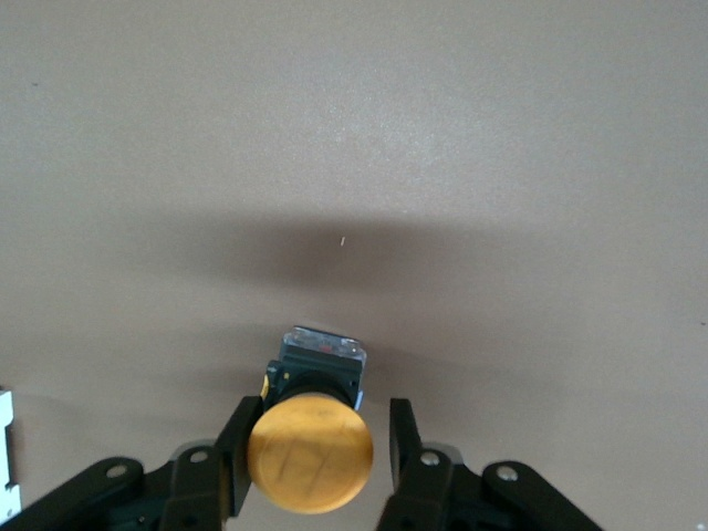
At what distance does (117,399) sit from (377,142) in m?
0.178

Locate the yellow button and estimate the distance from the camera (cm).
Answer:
(311,454), 12.7 cm

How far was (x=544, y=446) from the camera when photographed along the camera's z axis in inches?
8.26

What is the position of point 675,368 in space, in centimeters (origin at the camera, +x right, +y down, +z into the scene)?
(15.2, 4.9, 20.2)

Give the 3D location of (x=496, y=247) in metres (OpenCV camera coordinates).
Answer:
(0.064, -0.009, 0.195)

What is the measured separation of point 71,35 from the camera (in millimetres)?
185

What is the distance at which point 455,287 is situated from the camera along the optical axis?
19.9 centimetres

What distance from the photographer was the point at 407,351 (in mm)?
204

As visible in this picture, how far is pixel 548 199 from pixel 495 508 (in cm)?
13.6

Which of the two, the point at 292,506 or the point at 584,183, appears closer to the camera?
the point at 292,506

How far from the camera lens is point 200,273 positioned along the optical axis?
0.658 ft

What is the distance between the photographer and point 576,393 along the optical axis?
0.205m

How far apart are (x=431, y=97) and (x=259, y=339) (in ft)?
0.444

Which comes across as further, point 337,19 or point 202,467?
point 337,19

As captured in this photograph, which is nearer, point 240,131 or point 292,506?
point 292,506

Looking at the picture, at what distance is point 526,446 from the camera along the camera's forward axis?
0.689 feet

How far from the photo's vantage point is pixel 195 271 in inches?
7.89

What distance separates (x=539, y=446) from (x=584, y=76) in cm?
17.3
